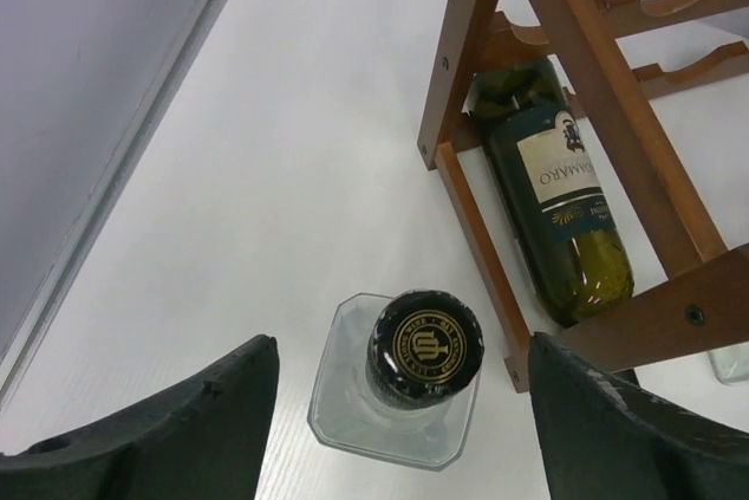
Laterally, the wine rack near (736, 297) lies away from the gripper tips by 10.9 cm to the right.
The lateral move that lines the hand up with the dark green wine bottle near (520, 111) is 8.7 cm to the right.
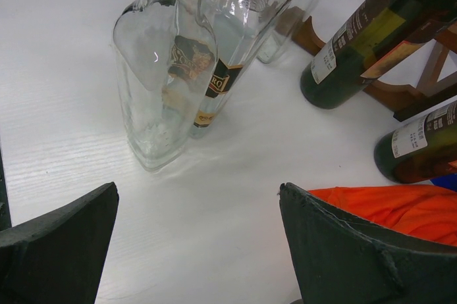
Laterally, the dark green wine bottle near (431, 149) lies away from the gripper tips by 25.9 cm to the right.
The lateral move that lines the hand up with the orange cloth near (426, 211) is 26.5 cm to the right.
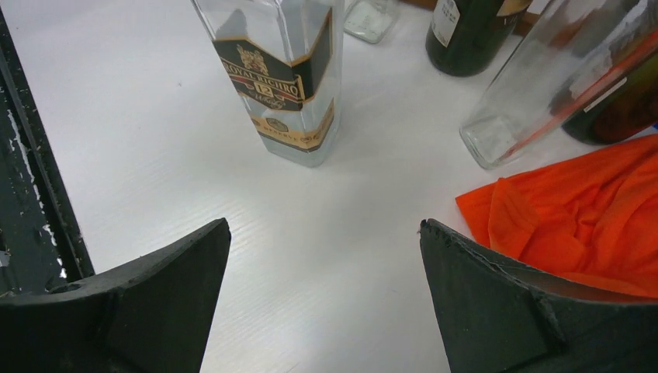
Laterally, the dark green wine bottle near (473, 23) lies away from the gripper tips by 12.5 cm to the right.
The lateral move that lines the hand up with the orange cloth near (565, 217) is 20.0 cm to the right.
